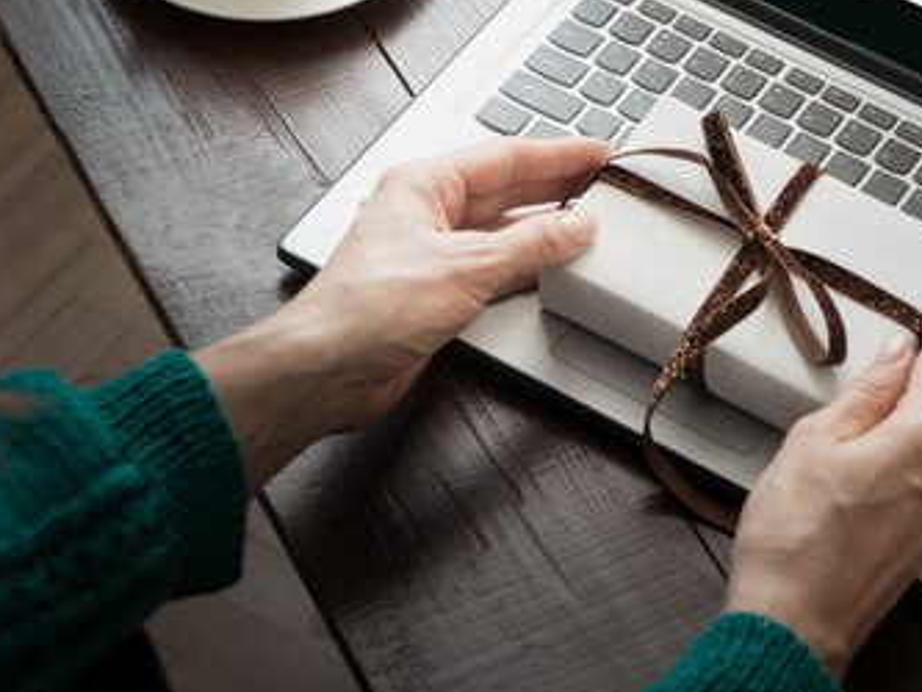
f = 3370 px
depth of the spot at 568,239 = 1.3m.
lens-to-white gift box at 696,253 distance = 1.3m.
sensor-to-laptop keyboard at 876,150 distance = 1.4m.
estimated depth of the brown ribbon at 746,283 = 1.3m.
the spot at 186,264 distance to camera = 1.3m.
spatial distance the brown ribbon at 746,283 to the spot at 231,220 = 0.2m.
